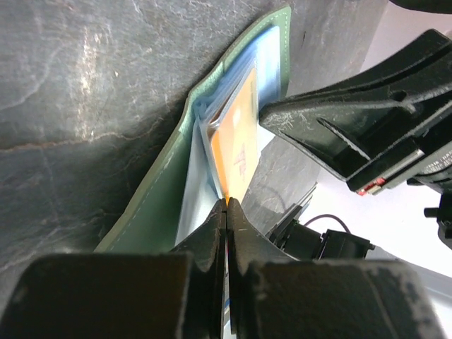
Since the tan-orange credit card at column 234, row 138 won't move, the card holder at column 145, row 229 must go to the right in the image to meet it.
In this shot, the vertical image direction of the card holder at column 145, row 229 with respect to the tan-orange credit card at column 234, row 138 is down.
